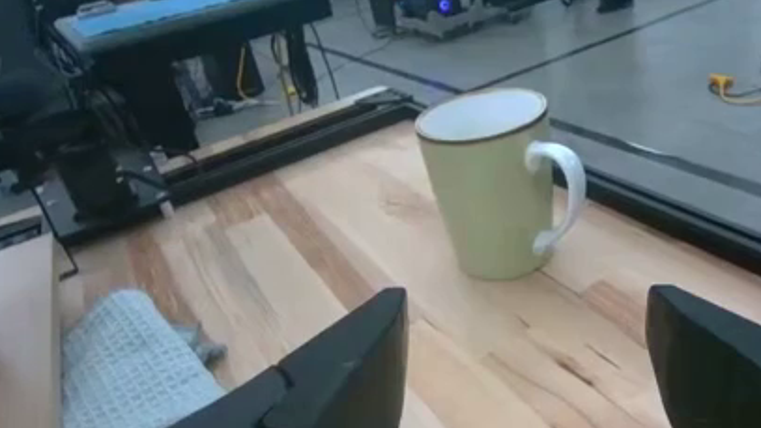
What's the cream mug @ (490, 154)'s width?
10.3 cm
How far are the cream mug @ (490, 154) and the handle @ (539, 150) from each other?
3.2 cm
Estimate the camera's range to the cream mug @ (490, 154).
39.0 cm
